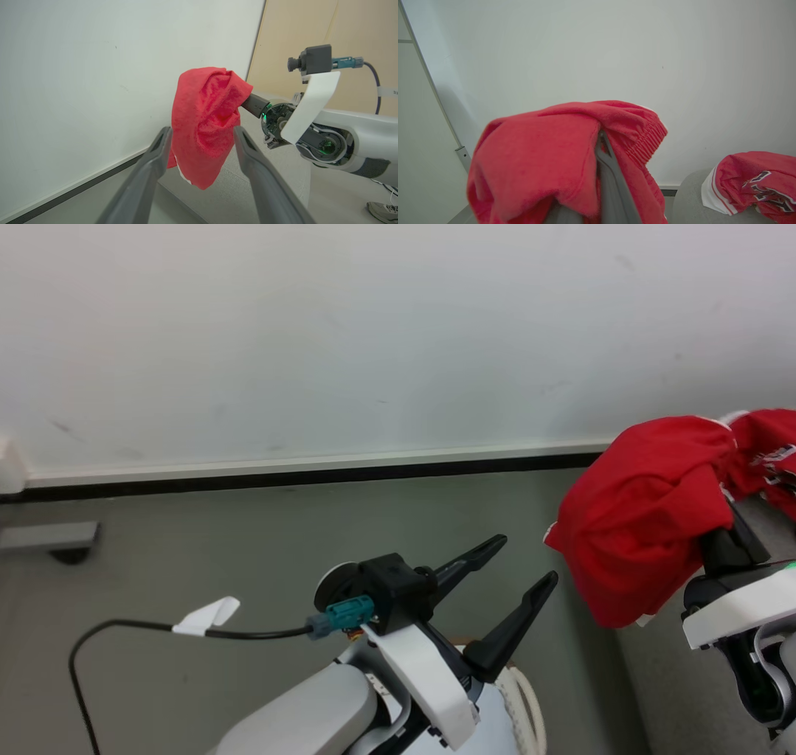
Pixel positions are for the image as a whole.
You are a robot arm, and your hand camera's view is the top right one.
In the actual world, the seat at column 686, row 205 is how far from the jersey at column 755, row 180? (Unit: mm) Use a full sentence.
A string stretched from the seat at column 686, row 205 to the jersey at column 755, row 180 would measure 177 mm.
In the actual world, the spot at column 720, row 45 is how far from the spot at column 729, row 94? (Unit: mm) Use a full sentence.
A string stretched from the spot at column 720, row 45 to the spot at column 729, row 94 would measure 167 mm.
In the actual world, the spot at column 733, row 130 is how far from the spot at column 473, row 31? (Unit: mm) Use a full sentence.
A string stretched from the spot at column 733, row 130 to the spot at column 473, row 31 would measure 1159 mm.
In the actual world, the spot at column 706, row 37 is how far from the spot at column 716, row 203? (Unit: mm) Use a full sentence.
A string stretched from the spot at column 706, row 37 to the spot at column 716, row 203 would measure 484 mm.
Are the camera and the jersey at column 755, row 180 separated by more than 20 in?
nope
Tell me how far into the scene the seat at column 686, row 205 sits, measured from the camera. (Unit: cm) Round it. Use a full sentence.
The range from the camera to the seat at column 686, row 205 is 36 cm.
